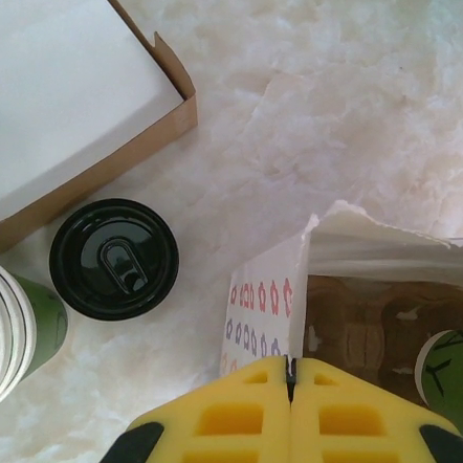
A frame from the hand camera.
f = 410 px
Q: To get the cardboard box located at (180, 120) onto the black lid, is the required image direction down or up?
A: Down
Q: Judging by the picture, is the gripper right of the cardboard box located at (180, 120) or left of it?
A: Right
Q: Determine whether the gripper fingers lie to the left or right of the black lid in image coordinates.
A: Right
